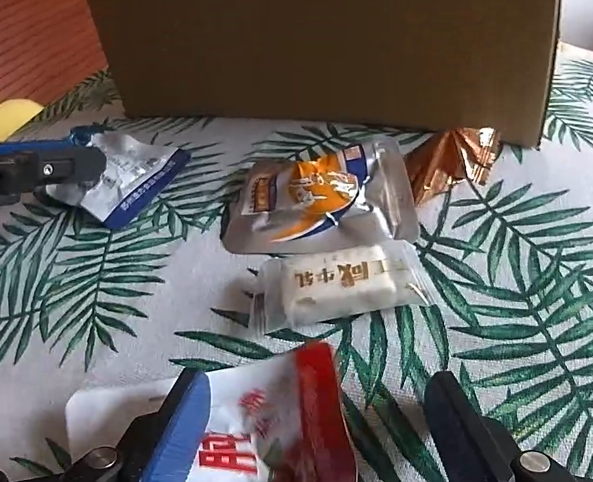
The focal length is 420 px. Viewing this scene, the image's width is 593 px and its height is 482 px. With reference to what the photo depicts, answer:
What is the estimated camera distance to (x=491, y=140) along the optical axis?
0.577 feet

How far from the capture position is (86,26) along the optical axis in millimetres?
902

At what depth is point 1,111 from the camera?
610 millimetres

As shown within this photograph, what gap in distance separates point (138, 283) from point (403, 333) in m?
0.113

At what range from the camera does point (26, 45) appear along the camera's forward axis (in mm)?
752

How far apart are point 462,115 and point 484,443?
186 millimetres

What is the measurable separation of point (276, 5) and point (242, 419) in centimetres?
20.3

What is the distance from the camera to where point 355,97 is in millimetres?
234

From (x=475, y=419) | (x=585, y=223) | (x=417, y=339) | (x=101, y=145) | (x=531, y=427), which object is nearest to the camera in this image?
(x=475, y=419)

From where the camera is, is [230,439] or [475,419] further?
[230,439]

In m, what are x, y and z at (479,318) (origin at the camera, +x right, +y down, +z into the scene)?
(0.064, 0.027, 0.137)

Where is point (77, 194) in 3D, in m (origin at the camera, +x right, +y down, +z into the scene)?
(-0.126, -0.028, 0.220)

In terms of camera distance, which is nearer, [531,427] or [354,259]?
[531,427]

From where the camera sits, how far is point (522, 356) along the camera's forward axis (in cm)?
12.2

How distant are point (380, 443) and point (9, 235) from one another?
9.81 inches

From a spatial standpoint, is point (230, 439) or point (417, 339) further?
point (417, 339)

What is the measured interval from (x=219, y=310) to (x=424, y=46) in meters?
0.162

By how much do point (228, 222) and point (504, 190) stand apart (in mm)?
132

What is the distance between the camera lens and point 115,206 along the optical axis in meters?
0.212

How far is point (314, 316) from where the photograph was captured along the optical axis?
14.4cm

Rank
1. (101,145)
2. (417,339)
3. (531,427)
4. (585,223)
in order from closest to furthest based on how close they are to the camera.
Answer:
(531,427) → (417,339) → (585,223) → (101,145)

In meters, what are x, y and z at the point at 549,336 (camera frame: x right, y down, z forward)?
(0.088, 0.032, 0.126)

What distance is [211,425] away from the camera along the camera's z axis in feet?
0.383
